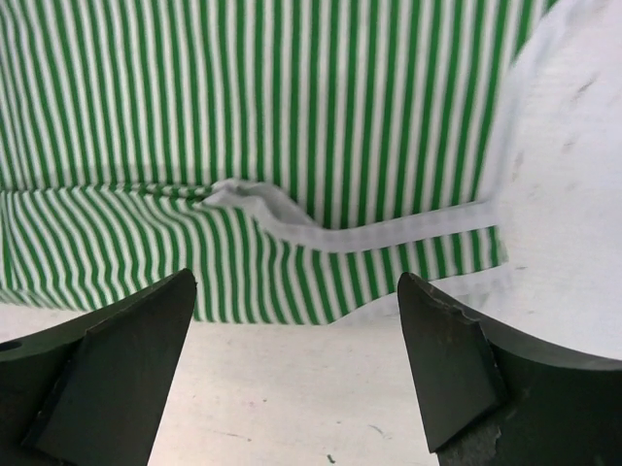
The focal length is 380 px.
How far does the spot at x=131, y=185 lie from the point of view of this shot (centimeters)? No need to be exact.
The z-distance from the camera to the spot at x=131, y=185 is 24 cm.
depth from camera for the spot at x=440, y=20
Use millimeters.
Relative to the camera, the spot at x=440, y=20 sits at a depth of 178 mm.
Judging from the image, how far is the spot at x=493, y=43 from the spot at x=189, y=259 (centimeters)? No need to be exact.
The real-world distance between the spot at x=493, y=43 and the spot at x=189, y=259 is approximately 21 cm.
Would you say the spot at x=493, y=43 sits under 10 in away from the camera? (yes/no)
Yes.
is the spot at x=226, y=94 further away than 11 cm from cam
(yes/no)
Yes.
